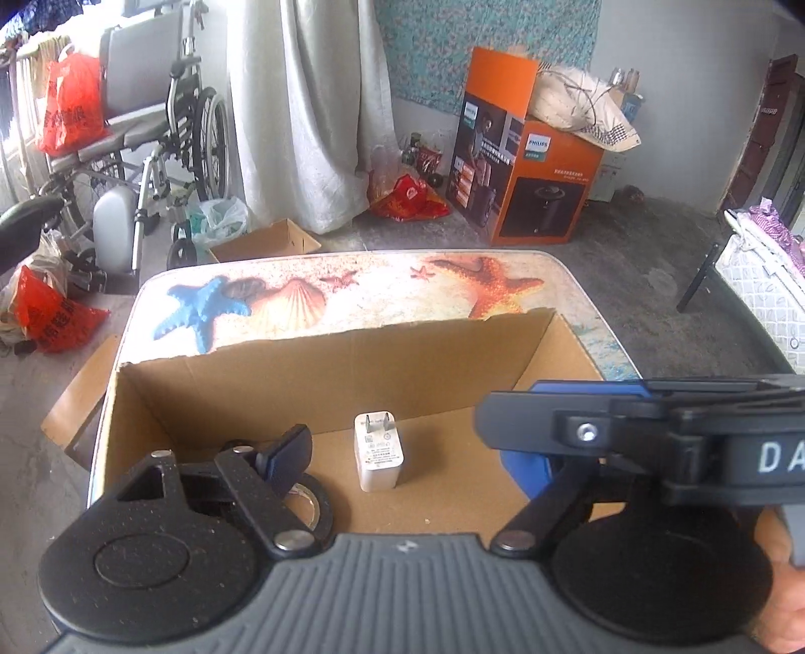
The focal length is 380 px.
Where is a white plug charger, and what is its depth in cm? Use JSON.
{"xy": [378, 451], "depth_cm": 24.9}
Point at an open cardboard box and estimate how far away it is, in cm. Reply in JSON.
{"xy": [322, 362], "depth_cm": 25.0}
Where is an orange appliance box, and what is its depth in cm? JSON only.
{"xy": [523, 170], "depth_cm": 119.2}
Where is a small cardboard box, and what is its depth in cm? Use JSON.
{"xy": [266, 241], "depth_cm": 118.0}
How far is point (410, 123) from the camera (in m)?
1.670
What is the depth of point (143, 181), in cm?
73.0
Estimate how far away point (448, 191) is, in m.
1.652
